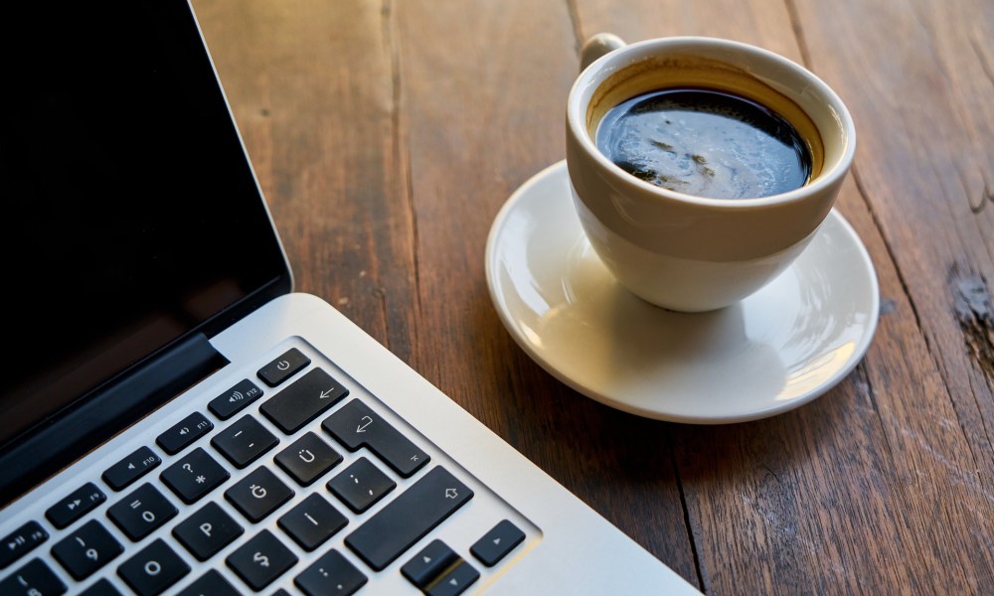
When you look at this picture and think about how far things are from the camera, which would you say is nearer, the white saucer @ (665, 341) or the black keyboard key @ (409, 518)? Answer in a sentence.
Between the white saucer @ (665, 341) and the black keyboard key @ (409, 518), the one that comes first in depth is the black keyboard key.
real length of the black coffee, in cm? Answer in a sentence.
The object referred to as the black coffee is roughly 7.5 centimeters long.
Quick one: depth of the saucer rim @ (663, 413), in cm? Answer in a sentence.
The depth of the saucer rim @ (663, 413) is 44.5 centimeters.
